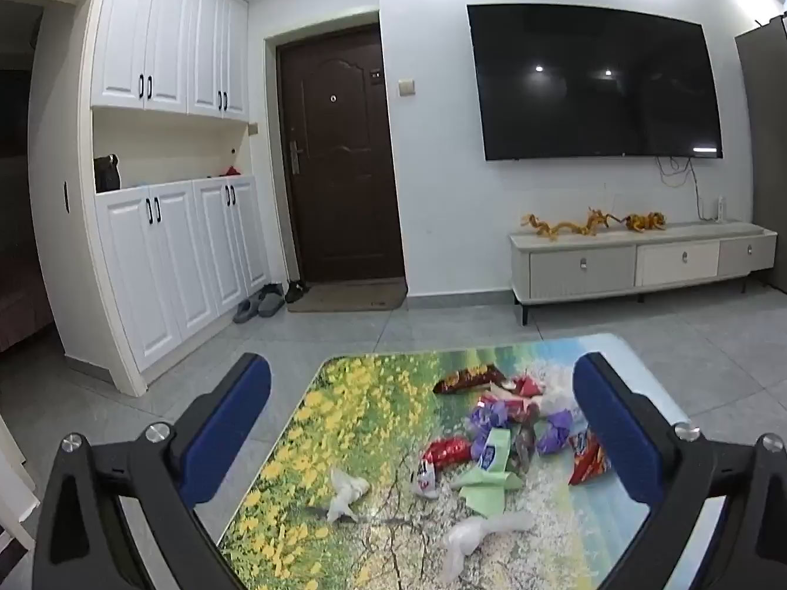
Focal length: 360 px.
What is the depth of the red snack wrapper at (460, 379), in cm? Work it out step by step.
Real span: about 10.6 cm
Edges: (434, 385), (501, 372)
Span in the image = sqrt((501 - 434)^2 + (385 - 372)^2) = 68 px
Distance from the camera = focal length * real span / span in the image = 360 * 10.6 / 68 = 56.1 cm
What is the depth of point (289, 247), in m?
2.639
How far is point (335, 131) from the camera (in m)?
2.538
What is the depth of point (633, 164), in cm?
177.3
